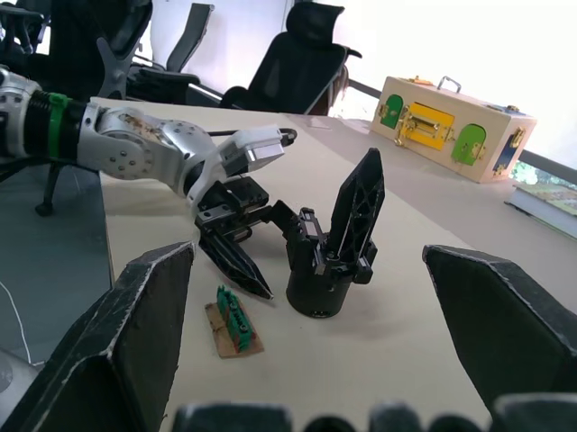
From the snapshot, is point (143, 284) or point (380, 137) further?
point (380, 137)

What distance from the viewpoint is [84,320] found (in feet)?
0.21

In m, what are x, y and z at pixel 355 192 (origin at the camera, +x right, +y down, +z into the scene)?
(0.041, -0.013, 0.228)

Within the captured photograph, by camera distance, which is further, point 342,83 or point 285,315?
point 342,83

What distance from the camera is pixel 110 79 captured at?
137.3 cm

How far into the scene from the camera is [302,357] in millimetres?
238

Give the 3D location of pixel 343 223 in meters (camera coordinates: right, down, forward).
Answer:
(0.035, 0.007, 0.240)

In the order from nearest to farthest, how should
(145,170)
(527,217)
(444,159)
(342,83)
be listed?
(145,170)
(527,217)
(444,159)
(342,83)

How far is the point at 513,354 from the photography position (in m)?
0.07

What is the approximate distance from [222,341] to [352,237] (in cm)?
11.2

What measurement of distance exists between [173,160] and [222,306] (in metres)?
0.15

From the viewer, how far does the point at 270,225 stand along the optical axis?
0.38m

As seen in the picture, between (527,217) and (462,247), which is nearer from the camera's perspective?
(462,247)

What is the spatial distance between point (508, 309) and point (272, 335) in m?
0.20

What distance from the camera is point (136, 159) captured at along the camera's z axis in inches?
12.59

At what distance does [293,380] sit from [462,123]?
2.147 ft

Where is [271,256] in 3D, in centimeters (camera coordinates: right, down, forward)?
(-1.9, 4.0, 33.0)

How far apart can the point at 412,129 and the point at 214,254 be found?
63.3cm

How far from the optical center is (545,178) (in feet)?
2.88

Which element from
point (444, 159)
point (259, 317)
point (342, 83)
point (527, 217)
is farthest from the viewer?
point (342, 83)

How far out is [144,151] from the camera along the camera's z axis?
31.8 cm

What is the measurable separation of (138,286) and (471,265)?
7.2 cm

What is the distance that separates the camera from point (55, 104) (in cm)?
29.7
